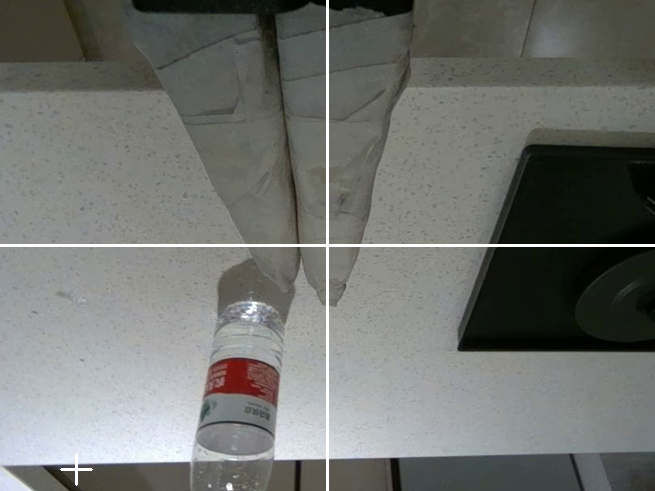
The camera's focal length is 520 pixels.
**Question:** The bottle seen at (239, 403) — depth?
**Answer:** approximately 410 mm

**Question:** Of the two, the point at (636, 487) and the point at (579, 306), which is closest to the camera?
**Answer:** the point at (579, 306)

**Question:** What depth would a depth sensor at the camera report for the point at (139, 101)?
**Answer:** approximately 323 mm

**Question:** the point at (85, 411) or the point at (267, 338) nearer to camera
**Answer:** the point at (267, 338)

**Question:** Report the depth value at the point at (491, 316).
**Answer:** approximately 481 mm

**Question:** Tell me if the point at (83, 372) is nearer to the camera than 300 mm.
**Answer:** no

